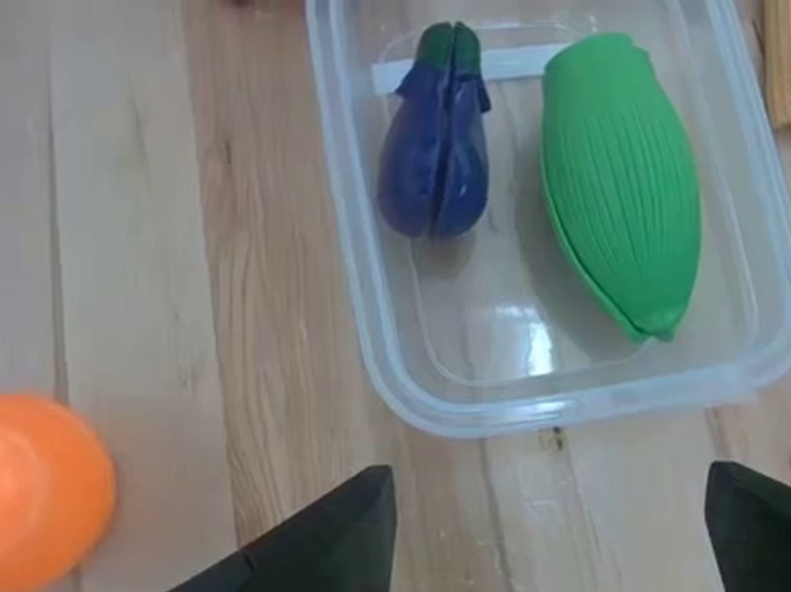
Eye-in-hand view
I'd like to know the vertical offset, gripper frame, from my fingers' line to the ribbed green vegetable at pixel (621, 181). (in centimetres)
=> up 4.1
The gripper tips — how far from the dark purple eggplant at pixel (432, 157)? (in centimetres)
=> 12.0
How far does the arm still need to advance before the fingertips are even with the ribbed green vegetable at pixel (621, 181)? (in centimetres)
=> 10.2
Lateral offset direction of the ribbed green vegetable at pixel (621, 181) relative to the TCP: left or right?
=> right
